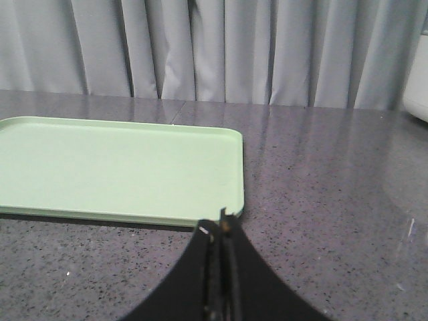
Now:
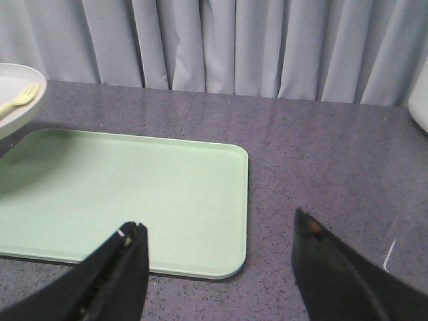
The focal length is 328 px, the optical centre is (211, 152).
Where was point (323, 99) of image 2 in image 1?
[315, 105]
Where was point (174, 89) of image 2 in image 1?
[163, 98]
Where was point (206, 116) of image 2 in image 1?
[197, 115]
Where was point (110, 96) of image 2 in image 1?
[96, 101]
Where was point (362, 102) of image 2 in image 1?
[355, 107]
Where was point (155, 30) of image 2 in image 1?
[145, 36]
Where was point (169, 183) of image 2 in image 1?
[155, 156]
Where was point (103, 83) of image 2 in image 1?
[90, 93]
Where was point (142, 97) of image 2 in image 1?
[129, 104]
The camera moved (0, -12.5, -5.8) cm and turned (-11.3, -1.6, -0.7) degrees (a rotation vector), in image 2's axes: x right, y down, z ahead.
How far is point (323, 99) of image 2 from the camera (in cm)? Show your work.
In image 1: (315, 105)
Lens distortion: small
With the camera's turn undone = (315, 105) rotated by (11.3, 1.6, 0.7) degrees = (332, 37)
Disparity in y = 37 - 99 = -62 px
Pixels from centre = 37 - 152 = -115 px
Depth = (focal length * move down - pixels from centre * move ahead) / disparity = (328 * (-12.5) - (-115) * (-5.8)) / (-62) = (-4100 - 667) / (-62) = -4767 / (-62) = 76.9 cm
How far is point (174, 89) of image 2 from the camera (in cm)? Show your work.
In image 1: (163, 98)
Lens distortion: small
With the camera's turn undone = (163, 98) rotated by (11.3, 1.6, 0.7) degrees = (171, 28)
Disparity in y = 28 - 89 = -61 px
Pixels from centre = 28 - 152 = -124 px
Depth = (focal length * move down - pixels from centre * move ahead) / disparity = (328 * (-12.5) - (-124) * (-5.8)) / (-61) = (-4100 - 719.2) / (-61) = -4819.2 / (-61) = 79.0 cm
